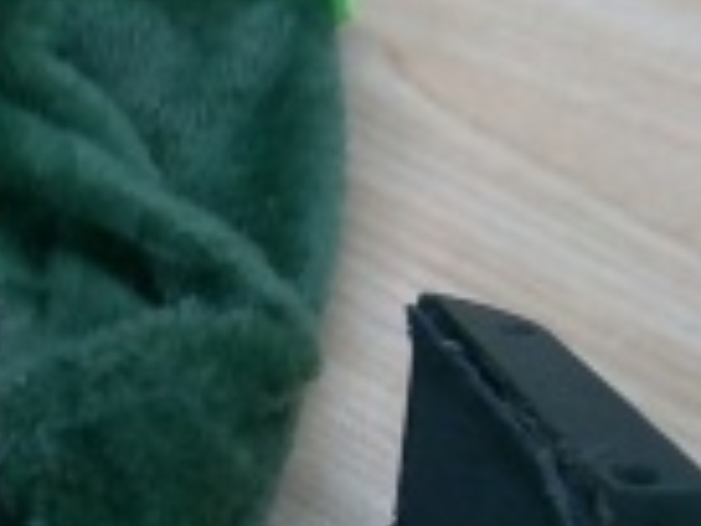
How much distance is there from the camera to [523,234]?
0.532 feet

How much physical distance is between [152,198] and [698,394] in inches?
2.83

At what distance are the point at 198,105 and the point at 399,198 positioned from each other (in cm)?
3.3

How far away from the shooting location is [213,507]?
92 mm

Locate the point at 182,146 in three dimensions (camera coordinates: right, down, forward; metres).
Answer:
(-0.022, -0.015, 0.146)

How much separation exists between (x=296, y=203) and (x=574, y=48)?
0.058 metres

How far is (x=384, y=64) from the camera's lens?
0.178 metres

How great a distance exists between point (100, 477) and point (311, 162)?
68 millimetres

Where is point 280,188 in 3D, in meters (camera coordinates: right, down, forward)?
(-0.009, -0.009, 0.143)

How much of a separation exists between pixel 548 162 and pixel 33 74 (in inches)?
2.89

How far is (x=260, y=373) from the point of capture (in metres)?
0.099

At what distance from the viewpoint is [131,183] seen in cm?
13.7

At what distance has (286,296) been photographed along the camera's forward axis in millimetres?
114

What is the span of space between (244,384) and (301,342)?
0.015 m

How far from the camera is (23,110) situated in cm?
14.3

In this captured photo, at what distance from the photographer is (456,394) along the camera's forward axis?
0.094 m

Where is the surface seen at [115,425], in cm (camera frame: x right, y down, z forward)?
(-1.9, 1.3, 8.8)

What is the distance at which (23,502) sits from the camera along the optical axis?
8.3cm
